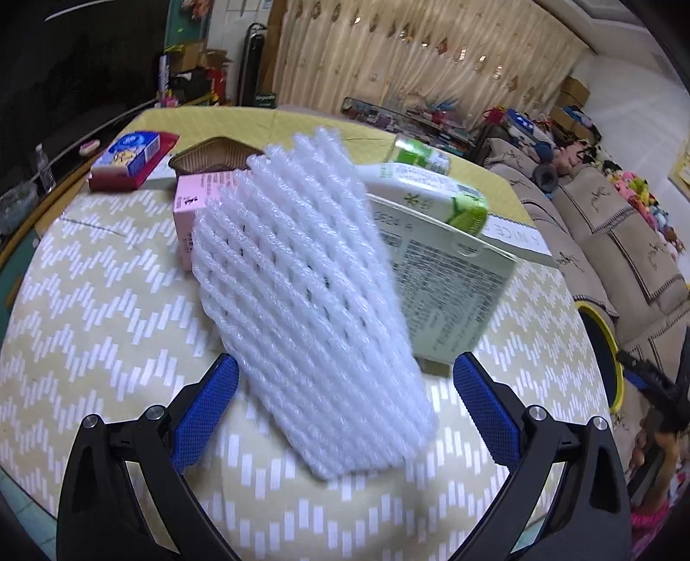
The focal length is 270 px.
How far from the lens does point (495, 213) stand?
0.313 metres

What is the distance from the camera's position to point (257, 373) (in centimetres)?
10.2

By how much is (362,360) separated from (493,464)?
0.128 meters

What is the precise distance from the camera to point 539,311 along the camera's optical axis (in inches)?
8.73

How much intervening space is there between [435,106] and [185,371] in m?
2.905

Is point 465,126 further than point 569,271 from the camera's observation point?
Yes

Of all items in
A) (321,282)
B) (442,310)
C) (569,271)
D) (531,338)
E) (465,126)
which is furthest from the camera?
(465,126)

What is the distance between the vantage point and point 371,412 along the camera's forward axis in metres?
0.094

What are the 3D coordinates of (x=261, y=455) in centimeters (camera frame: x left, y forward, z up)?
(3.8, 10.2, -8.1)

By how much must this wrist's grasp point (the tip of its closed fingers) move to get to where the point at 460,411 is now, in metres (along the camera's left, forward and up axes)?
(-0.074, 0.010, -0.044)

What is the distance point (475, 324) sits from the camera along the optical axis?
13.4 centimetres

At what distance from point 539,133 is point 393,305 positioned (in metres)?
2.478

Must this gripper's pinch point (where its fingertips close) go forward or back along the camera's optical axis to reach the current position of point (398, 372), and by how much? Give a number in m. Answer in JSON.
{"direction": "back", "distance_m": 0.035}

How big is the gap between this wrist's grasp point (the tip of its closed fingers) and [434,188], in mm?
148

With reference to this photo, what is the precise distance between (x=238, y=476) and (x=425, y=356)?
118 millimetres

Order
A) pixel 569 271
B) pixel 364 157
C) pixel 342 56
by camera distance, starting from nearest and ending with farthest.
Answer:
pixel 364 157
pixel 569 271
pixel 342 56

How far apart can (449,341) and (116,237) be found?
243 millimetres

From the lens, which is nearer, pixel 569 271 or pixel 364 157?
pixel 364 157

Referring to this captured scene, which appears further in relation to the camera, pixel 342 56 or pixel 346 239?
pixel 342 56

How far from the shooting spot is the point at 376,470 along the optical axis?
110mm

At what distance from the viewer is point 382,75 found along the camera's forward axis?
6.566ft

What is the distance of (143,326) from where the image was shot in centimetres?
12.1

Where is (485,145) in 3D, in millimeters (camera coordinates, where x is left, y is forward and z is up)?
(-1204, 1778, 1169)

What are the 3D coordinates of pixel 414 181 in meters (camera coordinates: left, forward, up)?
(-0.057, 0.195, 0.082)

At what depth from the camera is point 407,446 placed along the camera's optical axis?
9.6 centimetres

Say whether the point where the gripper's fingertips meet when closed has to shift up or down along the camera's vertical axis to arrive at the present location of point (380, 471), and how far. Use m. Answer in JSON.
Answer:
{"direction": "down", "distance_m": 0.061}
